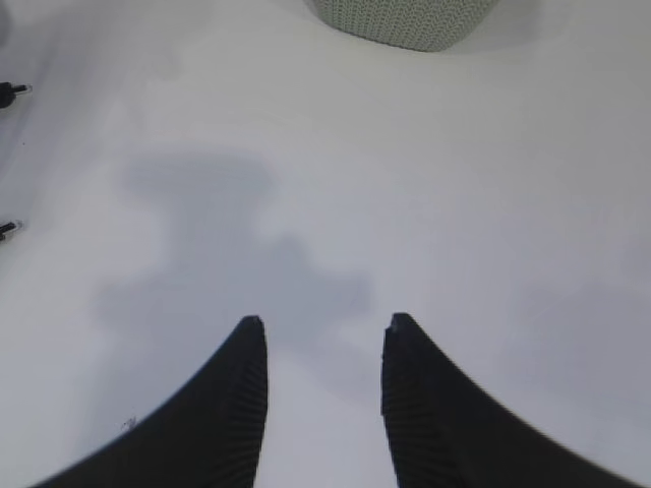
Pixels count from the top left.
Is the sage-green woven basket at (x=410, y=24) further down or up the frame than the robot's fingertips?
up

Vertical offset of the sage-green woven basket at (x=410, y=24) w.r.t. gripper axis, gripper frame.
up by 5.5cm

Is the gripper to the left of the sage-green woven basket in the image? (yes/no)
yes

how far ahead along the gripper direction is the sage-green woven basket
28.1cm

